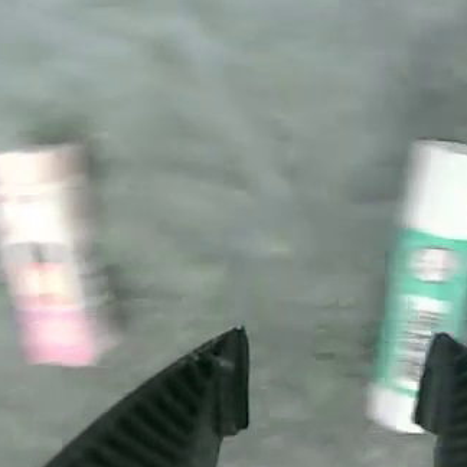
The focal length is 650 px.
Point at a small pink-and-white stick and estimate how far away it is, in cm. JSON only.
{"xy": [45, 258], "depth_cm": 16.9}
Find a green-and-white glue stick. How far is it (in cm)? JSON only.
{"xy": [436, 278], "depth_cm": 17.9}
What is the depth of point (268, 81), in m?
0.171
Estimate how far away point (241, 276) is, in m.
0.190
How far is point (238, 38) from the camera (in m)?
0.167
